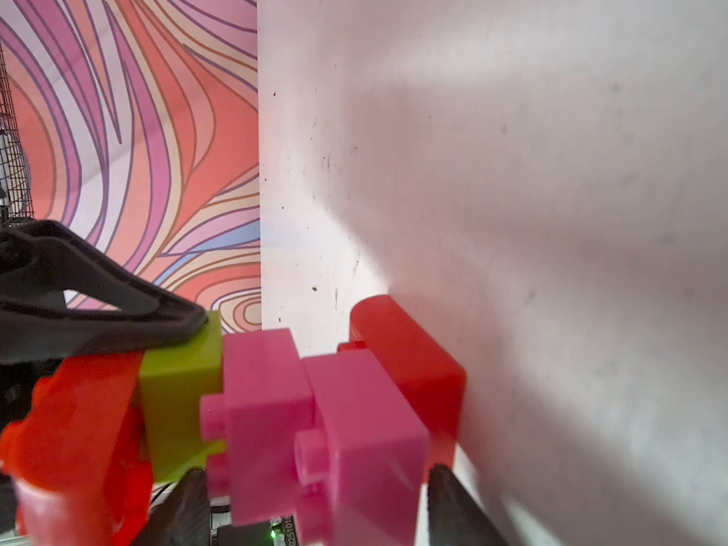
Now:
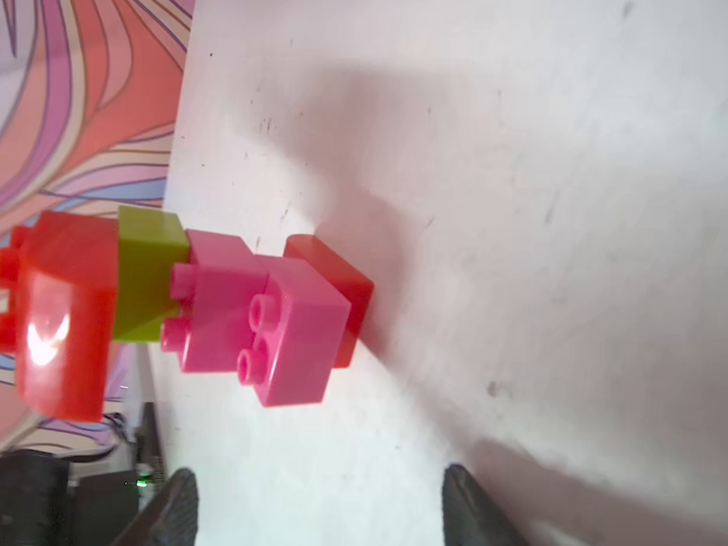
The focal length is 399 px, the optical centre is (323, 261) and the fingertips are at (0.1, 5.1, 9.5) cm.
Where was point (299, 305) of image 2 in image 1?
[347, 451]
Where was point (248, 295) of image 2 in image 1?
[292, 429]
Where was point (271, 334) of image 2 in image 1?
[326, 481]
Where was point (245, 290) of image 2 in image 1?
[288, 419]
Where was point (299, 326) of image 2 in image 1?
[353, 478]
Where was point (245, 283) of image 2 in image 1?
[287, 411]
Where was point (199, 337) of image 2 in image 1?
[244, 483]
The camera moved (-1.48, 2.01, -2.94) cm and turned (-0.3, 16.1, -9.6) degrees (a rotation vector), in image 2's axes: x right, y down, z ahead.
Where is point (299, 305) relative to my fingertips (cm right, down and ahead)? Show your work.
In image 1: (347, 451)
Lens distortion: small
With the camera's turn undone = (347, 451) rotated by (0.3, -16.1, 9.6) degrees = (201, 447)
Disparity in y = 447 - 305 = 142 px
Pixels from centre = 447 - 261 = 186 px
Depth = (focal length × move down - pixels from centre × move ahead) / disparity = (399 × 2.01 - 186 × (-2.94)) / 142 = (801.99 - (-546.84)) / 142 = 1348.83 / 142 = 9.5 cm
Right of the camera = (x - centre x) × depth / focal length = (299 - 323) × 9.5 / 399 = -0.6 cm
Down from the camera = (y - centre y) × depth / focal length = (305 - 261) × 9.5 / 399 = 1.0 cm
From the fingertips = (right, down, depth) - fingertips = (-0.6, 1.0, 9.5) - (0.1, 5.1, 9.5) = (-0.7, -4.1, 0.0) cm
Between the fingers? no
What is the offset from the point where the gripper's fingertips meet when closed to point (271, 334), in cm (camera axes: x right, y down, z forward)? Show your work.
In image 1: (326, 481)
Lens distortion: small
With the camera's turn undone = (326, 481) rotated by (0.3, -16.1, 9.6) degrees = (172, 477)
Disparity in y = 477 - 334 = 143 px
Pixels from centre = 477 - 261 = 216 px
Depth = (focal length × move down - pixels from centre × move ahead) / disparity = (399 × 2.01 - 216 × (-2.94)) / 143 = (801.99 - (-635.04)) / 143 = 1437.03 / 143 = 10.0 cm
Right of the camera = (x - centre x) × depth / focal length = (271 - 323) × 10.0 / 399 = -1.3 cm
Down from the camera = (y - centre y) × depth / focal length = (334 - 261) × 10.0 / 399 = 1.8 cm
From the fingertips = (right, down, depth) - fingertips = (-1.3, 1.8, 10.0) - (0.1, 5.1, 9.5) = (-1.4, -3.3, 0.5) cm
Between the fingers? no
